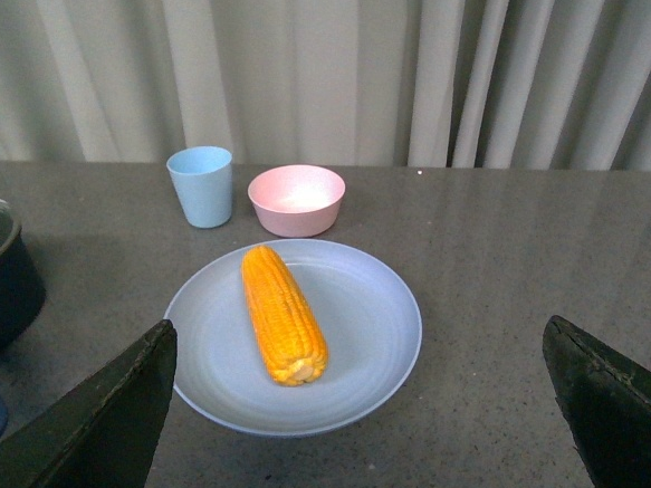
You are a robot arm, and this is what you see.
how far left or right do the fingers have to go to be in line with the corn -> I need to move sideways to line up with the corn, and the move is 40 mm to the left.
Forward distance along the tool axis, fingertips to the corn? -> The axial distance from the jaws to the corn is 207 mm.
